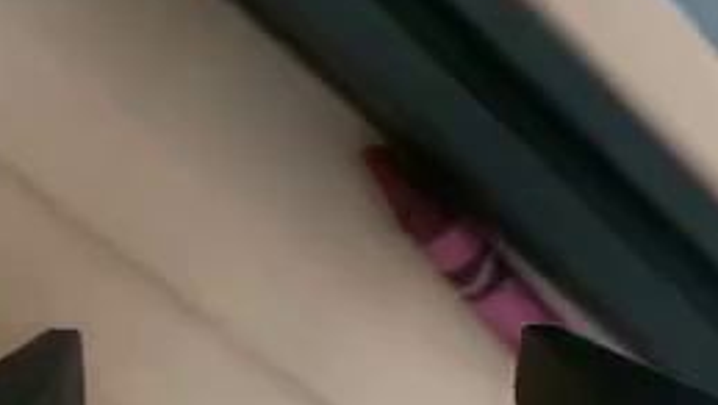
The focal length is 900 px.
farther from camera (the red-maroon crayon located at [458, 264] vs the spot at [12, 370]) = The red-maroon crayon located at [458, 264].
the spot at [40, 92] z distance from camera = 10.9 cm.
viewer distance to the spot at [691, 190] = 12.5 cm.
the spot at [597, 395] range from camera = 9.2 cm.
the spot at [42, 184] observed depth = 11.1 cm.
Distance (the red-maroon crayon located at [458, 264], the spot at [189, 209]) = 3.8 cm.
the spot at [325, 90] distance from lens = 12.2 cm.
